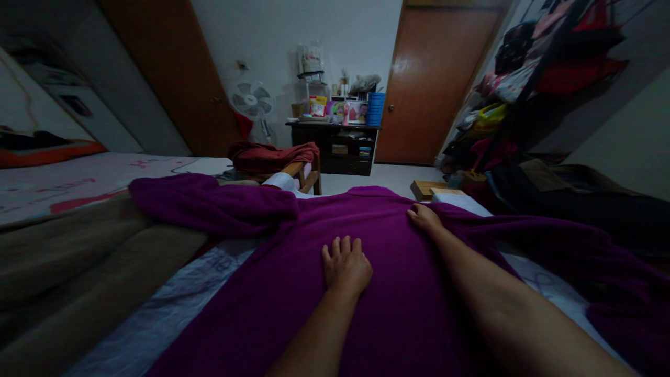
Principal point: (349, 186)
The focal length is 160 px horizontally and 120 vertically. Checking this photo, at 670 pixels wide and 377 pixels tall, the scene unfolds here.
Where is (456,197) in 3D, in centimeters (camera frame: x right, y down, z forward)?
(38.2, 5.3, 58.0)

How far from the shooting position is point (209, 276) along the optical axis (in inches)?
10.96

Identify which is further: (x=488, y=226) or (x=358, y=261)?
(x=488, y=226)

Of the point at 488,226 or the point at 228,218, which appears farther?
the point at 488,226

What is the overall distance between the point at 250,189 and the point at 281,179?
0.161 m

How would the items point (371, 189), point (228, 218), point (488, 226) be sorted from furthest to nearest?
1. point (371, 189)
2. point (488, 226)
3. point (228, 218)

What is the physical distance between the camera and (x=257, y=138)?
2163 millimetres

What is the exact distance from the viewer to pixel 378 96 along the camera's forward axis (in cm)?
136.9

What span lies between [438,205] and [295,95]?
1832 millimetres

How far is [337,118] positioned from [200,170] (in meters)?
1.222

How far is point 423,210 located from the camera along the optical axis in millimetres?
482

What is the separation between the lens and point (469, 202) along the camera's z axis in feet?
1.824

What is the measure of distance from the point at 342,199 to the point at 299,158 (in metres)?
0.320

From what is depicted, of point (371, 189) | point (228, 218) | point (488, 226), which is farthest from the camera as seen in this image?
point (371, 189)

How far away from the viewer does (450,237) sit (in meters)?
0.366

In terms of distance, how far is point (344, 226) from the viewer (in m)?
0.453

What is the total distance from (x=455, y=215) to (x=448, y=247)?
0.564 feet

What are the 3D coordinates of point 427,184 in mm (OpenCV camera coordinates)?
(542, -17, 1116)

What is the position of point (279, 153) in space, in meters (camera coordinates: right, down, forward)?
(-0.298, -0.185, 0.702)

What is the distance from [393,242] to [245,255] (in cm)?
34.1

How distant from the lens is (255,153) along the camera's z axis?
65.5 centimetres

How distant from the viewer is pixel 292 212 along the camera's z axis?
40.9 centimetres
